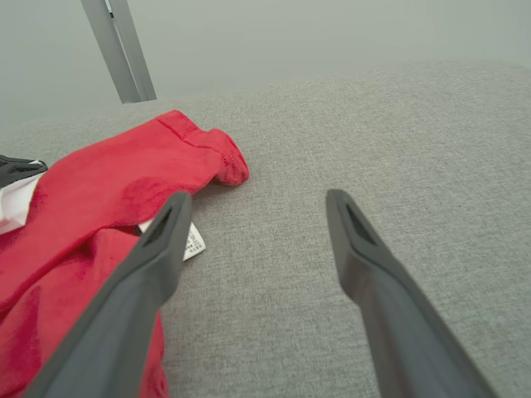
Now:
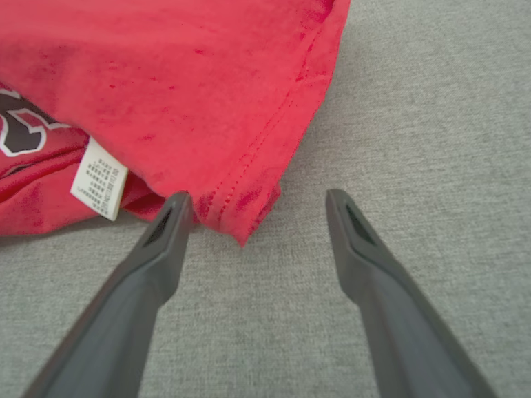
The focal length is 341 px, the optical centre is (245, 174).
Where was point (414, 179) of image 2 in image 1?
[343, 359]
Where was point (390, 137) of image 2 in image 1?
[321, 307]
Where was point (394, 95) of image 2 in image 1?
[324, 257]
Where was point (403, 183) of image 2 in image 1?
[334, 364]
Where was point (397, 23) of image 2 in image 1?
[326, 175]
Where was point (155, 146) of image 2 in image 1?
hidden
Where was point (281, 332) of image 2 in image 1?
out of view
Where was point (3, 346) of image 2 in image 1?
out of view
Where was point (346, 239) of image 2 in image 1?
on the gripper
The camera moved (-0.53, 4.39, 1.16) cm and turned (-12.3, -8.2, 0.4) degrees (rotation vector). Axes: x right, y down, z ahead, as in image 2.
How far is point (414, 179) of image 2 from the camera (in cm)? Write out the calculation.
In image 1: (343, 359)
Lens distortion: small
With the camera's turn undone = (343, 359) rotated by (12.3, 8.2, -0.4) degrees = (388, 279)
Parallax in y = 279 − 179 = 100 px
Pixels from centre = 279 − 174 = 105 px
Depth = (focal length × move down − pixels from centre × move ahead) ÷ parallax = (341 × 4.39 − 105 × 1.16) ÷ 100 = (1496.99 − 121.8) ÷ 100 = 1375.19 ÷ 100 = 13.8 cm
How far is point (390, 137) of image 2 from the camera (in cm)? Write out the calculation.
In image 1: (321, 307)
Lens distortion: small
With the camera's turn undone = (321, 307) rotated by (12.3, 8.2, -0.4) degrees = (369, 231)
Parallax in y = 231 − 137 = 94 px
Pixels from centre = 231 − 174 = 57 px
Depth = (focal length × move down − pixels from centre × move ahead) ÷ parallax = (341 × 4.39 − 57 × 1.16) ÷ 94 = (1496.99 − 66.12) ÷ 94 = 1430.87 ÷ 94 = 15.2 cm
